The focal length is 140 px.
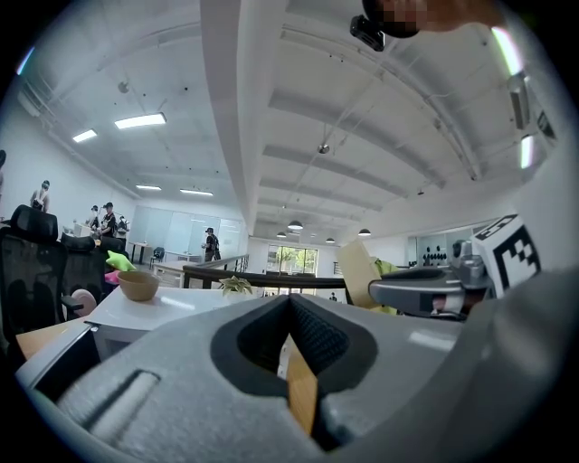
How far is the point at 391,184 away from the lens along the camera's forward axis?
3674mm

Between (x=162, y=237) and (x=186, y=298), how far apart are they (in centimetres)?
556.0

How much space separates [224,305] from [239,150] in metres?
1.39

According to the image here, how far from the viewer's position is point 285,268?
215.12 inches

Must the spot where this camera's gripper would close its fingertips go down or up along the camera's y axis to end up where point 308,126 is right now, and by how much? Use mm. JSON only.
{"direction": "up", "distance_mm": 2045}

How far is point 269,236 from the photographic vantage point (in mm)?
5883

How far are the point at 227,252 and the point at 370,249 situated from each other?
580.9cm

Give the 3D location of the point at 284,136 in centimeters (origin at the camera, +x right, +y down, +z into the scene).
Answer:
(-7.2, -198.6, 266.3)

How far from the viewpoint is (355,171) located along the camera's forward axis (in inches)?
138.31

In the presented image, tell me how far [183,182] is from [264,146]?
148.12 inches

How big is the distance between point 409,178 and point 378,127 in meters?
2.30

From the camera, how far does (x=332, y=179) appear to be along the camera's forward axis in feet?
13.05

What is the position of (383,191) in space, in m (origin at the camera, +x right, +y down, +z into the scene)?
(3.292, -1.226, 4.077)

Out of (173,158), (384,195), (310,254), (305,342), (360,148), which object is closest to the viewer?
(305,342)

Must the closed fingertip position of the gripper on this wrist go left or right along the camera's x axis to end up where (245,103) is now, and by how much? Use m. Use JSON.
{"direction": "left", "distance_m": 0.374}

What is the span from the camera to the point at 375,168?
3.18 meters

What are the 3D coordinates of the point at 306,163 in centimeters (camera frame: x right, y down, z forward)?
(47.6, -164.9, 333.0)

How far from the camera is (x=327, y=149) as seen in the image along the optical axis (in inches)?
76.65

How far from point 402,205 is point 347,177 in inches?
119.80

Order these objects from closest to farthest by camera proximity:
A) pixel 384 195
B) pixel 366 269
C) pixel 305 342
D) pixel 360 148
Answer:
pixel 305 342 → pixel 366 269 → pixel 360 148 → pixel 384 195

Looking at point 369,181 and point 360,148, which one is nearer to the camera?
point 360,148

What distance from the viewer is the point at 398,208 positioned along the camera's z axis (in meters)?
4.71

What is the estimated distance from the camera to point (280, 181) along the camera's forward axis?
445.6 cm

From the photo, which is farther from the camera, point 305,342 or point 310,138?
point 310,138

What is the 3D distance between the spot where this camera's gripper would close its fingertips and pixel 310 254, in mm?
5907

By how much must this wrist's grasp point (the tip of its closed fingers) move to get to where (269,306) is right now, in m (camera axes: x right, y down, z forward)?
(-0.021, 0.002, -0.024)

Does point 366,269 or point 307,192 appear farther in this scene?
point 307,192
